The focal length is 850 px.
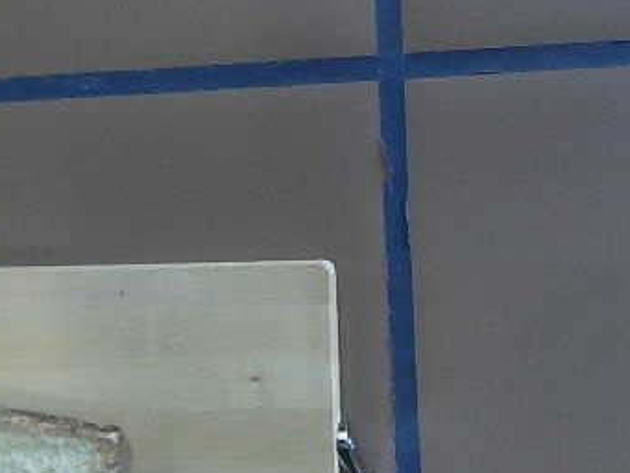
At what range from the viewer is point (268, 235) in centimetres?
34.3

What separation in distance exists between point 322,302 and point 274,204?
0.04 meters

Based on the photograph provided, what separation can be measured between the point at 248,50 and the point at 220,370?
126 mm

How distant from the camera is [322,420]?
33.0cm

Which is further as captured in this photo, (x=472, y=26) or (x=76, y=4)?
(x=76, y=4)

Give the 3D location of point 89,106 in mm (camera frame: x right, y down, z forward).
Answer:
(-91, -53, 354)

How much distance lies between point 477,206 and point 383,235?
39mm

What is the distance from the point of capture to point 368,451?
339 mm

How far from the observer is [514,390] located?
330 millimetres

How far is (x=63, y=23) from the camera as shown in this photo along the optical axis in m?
0.35

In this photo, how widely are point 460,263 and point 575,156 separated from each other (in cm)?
6.1

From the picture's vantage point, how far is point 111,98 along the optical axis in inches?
13.89

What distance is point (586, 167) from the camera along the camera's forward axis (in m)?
0.32

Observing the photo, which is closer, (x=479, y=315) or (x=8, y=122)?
(x=479, y=315)

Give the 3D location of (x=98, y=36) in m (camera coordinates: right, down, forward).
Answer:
(-0.087, -0.081, 0.353)

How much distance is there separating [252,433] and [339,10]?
0.17 meters

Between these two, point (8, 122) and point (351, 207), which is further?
point (8, 122)

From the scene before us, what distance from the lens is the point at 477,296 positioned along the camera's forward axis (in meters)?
0.33

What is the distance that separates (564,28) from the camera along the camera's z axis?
0.32 metres

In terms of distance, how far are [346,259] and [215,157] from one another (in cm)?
6.7

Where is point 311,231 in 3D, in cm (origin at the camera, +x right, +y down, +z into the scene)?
(-0.1, -0.2, 34.1)
